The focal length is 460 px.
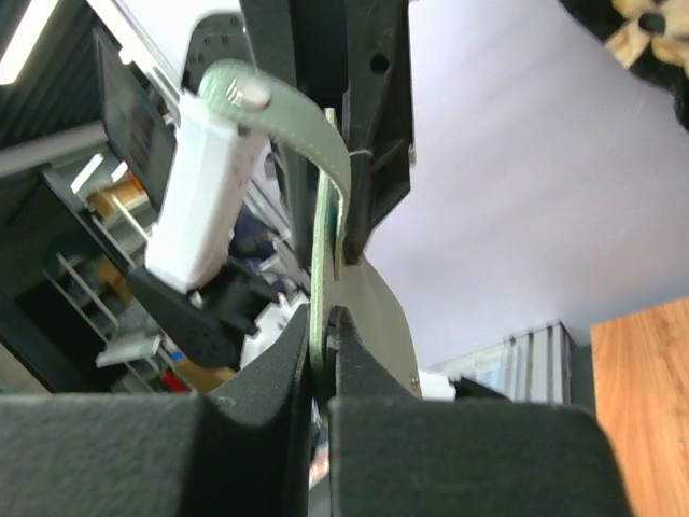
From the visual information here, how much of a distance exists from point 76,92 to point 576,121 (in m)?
4.423

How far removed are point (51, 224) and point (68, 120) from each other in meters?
0.962

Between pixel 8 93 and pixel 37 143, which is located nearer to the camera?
pixel 8 93

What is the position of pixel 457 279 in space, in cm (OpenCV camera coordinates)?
(17.1, 3.2, 70.4)

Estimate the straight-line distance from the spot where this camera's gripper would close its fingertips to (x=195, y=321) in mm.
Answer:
294

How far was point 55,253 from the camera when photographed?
164.27 inches

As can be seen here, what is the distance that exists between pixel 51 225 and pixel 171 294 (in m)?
4.574

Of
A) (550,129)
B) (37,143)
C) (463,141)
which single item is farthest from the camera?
(37,143)

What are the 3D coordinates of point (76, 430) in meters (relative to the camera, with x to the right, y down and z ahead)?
(-0.019, 0.012, 0.033)

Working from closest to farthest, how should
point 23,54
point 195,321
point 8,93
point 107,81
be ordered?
point 195,321, point 107,81, point 23,54, point 8,93

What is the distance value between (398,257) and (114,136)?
534 millimetres

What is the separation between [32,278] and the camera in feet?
13.260

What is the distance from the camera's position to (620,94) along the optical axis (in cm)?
51.4

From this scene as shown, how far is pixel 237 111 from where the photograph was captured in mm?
109

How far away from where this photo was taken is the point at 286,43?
19.0 cm

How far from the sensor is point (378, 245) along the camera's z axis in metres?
0.727

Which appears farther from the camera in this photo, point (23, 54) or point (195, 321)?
point (23, 54)

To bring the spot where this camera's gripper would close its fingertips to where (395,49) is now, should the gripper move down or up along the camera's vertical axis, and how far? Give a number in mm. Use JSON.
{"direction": "up", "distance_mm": 104}

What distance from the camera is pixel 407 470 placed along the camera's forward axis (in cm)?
3.1

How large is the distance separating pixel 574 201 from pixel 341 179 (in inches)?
21.76

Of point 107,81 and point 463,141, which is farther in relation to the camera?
point 107,81

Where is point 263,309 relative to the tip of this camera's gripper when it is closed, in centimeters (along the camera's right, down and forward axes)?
(-7.2, 3.1, 29.8)

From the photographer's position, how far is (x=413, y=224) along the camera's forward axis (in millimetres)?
687

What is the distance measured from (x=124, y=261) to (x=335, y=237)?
454.1cm

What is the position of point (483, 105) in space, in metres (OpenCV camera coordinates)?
(0.173, -0.191, 0.572)

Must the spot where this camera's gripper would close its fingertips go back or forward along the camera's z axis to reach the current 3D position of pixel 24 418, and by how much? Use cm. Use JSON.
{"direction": "back", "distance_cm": 11.6}

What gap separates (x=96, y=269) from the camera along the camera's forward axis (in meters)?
4.358
